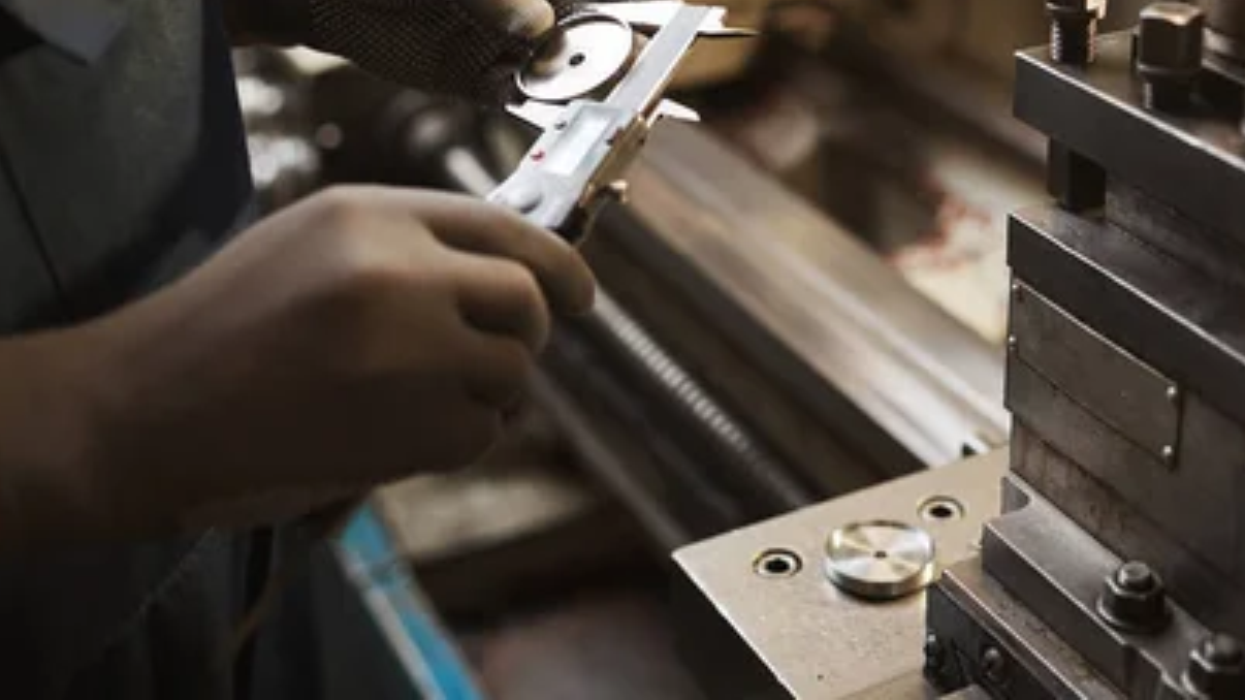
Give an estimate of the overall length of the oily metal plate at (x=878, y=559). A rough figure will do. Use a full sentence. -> The true length of the oily metal plate at (x=878, y=559), not its pixel size, is 4 cm.
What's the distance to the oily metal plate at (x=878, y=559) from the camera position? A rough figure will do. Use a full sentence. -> The oily metal plate at (x=878, y=559) has a depth from the camera of 101 cm.
